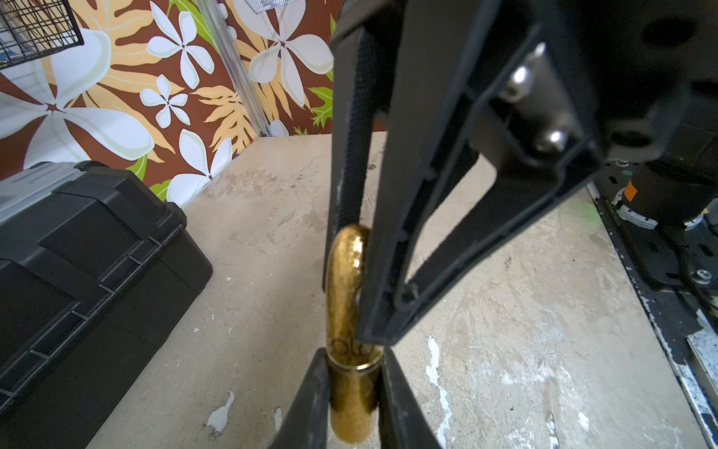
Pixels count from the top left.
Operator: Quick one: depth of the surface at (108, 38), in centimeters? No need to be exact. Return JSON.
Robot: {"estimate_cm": 43}
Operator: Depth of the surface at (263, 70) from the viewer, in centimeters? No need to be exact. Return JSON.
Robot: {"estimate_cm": 67}
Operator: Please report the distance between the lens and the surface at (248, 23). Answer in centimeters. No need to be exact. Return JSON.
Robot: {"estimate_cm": 60}
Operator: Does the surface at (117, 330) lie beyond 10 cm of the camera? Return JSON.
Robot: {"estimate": true}
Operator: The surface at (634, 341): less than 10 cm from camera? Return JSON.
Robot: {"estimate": false}
